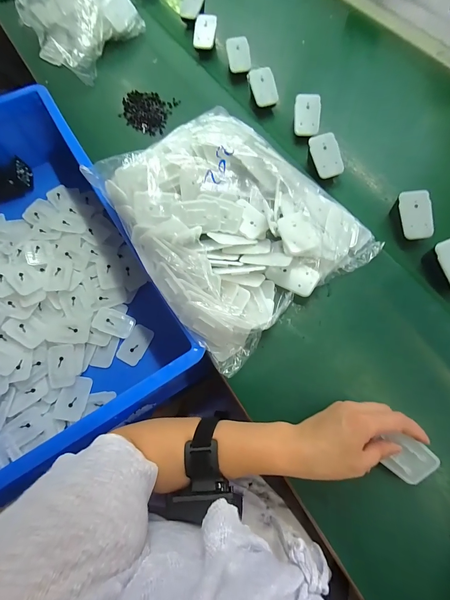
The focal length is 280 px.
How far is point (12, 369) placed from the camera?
1.481ft

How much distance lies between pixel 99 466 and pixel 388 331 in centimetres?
37.2

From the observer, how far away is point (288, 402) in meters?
0.36

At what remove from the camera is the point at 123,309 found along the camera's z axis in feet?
1.72

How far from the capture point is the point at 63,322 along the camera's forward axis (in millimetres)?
491

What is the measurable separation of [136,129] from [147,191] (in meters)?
0.22

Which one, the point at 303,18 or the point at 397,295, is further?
the point at 303,18

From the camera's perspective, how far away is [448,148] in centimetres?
60.8

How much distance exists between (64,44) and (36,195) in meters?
0.31

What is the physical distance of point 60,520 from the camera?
0.18 metres

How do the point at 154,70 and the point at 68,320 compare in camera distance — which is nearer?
the point at 68,320

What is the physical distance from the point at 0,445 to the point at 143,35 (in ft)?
2.68

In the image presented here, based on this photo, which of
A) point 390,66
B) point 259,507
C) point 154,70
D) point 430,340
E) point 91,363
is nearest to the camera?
point 259,507

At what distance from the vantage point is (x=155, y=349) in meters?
0.51

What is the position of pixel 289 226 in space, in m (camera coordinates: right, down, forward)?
(0.092, -0.104, 0.398)

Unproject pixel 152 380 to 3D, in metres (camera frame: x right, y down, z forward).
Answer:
(-0.091, 0.101, 0.351)

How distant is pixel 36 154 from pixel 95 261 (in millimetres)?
309

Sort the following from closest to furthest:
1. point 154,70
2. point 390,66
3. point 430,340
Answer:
point 430,340
point 154,70
point 390,66

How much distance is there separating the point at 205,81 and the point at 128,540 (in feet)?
2.31

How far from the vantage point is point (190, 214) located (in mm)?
394

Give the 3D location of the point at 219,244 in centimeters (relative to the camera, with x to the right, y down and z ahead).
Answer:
(-0.8, -7.8, 39.8)

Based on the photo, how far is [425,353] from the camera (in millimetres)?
368

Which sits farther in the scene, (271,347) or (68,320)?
(68,320)
